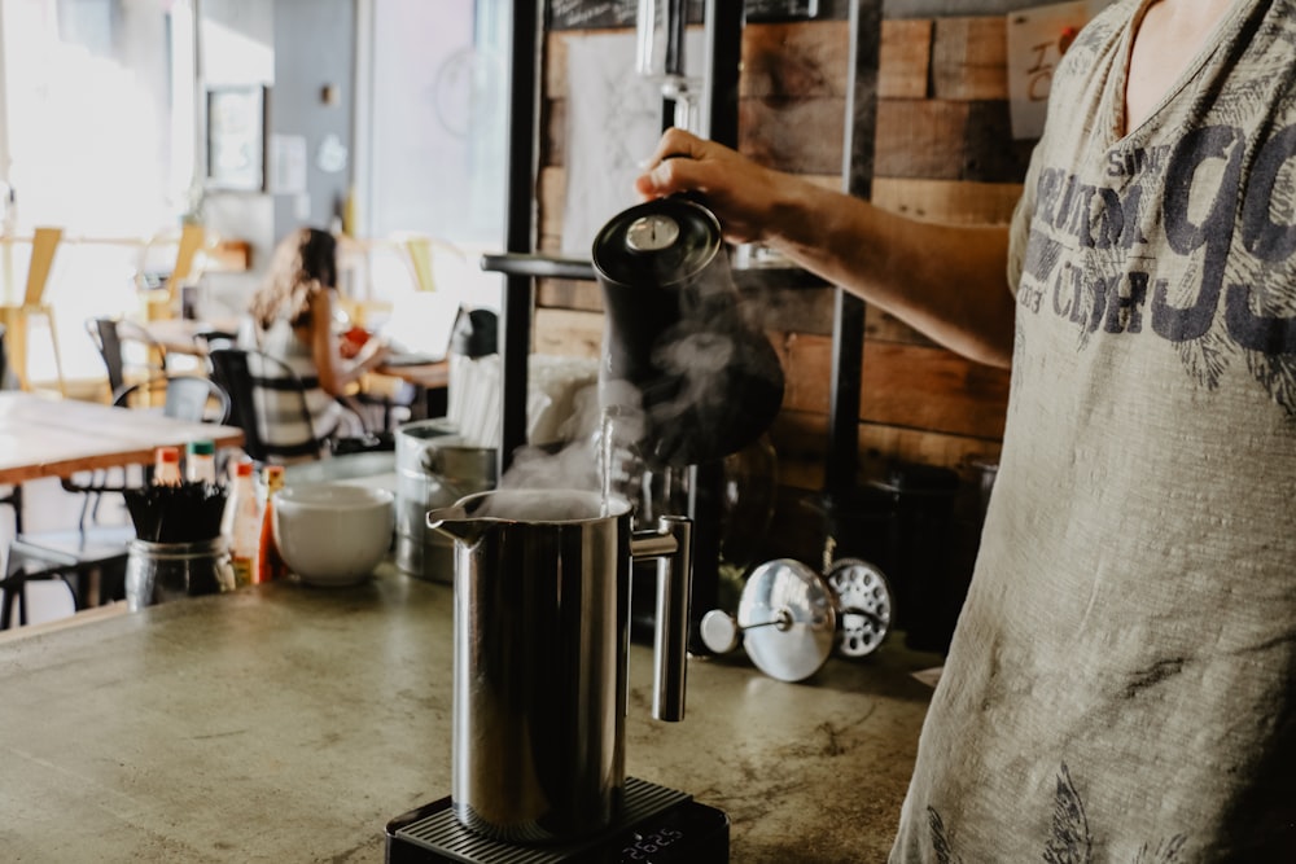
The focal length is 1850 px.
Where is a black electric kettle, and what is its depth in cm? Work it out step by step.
Pixel: (682, 336)
Endpoints: (643, 204), (718, 457)
Size in the image = sqrt((718 - 643)^2 + (457 - 204)^2) = 264 px
Real size ≈ 17.5 cm
Distance from the camera = focal length * real size / size in the image = 1850 * 17.5 / 264 = 122.6 cm
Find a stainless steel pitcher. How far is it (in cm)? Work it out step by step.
Pixel: (552, 656)
Endpoints: (529, 842), (573, 492)
Size in the image = sqrt((573 - 529)^2 + (842 - 492)^2) = 353 px
Real size ≈ 19.9 cm
Distance from the camera = focal length * real size / size in the image = 1850 * 19.9 / 353 = 104.3 cm
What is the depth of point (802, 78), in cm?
164.0
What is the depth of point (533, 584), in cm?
102.5
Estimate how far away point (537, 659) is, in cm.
103.0
